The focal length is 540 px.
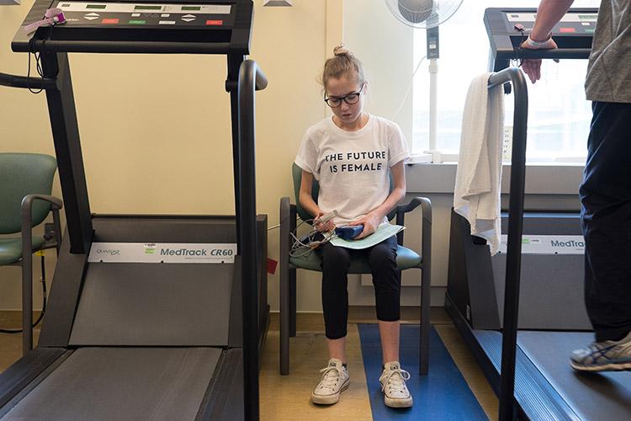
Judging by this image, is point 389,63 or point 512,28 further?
point 389,63

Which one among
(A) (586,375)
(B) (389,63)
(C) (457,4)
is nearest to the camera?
(A) (586,375)

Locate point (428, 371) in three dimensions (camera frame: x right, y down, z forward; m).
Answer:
(0.44, 0.63, 2.12)

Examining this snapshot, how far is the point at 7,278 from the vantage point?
8.50 ft

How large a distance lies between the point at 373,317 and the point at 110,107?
161 cm

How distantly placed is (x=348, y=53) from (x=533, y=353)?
1.30 m

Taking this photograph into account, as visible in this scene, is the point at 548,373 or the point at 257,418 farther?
the point at 548,373

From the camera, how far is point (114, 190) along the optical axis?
256 centimetres

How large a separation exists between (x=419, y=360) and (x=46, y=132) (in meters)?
1.97

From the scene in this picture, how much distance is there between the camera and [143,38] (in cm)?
173

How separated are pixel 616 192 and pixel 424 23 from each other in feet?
3.66

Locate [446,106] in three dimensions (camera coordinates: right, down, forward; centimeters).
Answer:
(68, -54, 279)

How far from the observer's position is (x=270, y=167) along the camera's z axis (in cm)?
255

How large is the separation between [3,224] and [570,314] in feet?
8.07

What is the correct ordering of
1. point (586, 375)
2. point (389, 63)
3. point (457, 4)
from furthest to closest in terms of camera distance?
point (389, 63) → point (457, 4) → point (586, 375)

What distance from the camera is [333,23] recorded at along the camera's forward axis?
2.44 metres

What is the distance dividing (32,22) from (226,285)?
1.13 m

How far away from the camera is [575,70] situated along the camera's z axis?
9.15 ft

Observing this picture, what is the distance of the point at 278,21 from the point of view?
2.46 metres

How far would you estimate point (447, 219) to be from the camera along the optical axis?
2.58 metres

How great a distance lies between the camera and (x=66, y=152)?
207 centimetres

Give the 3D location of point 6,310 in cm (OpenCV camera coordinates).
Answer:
(-149, 48, 260)

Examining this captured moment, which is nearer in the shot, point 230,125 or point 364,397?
point 364,397
